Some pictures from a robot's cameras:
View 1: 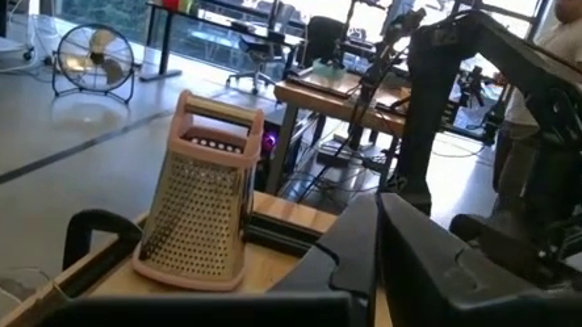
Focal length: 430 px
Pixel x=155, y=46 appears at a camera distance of 455.1 centimetres.
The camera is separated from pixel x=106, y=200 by 238.3 centimetres.
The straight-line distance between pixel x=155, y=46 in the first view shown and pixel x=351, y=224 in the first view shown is 484.4 centimetres.
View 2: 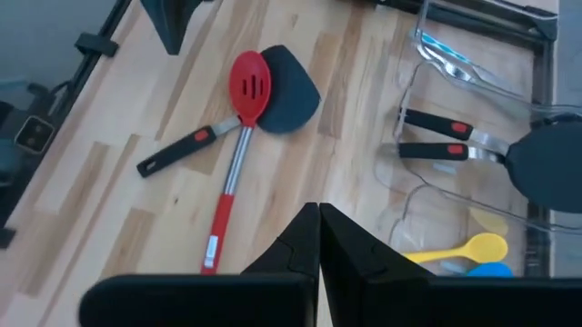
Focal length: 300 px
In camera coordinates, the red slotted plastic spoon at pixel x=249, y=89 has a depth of 45.2 centimetres.
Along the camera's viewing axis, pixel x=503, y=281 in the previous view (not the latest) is 6.0 centimetres out.
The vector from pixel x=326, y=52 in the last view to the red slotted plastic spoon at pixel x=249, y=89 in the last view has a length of 15.8 centimetres.
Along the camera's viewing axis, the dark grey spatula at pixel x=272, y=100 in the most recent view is 44.1 centimetres out.
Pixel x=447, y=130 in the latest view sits 43.0 centimetres from the camera.
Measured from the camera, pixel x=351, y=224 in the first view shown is 8.4 centimetres away.
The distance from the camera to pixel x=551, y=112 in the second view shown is 49.2 centimetres.
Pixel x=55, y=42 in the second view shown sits 46.3 centimetres from the camera.
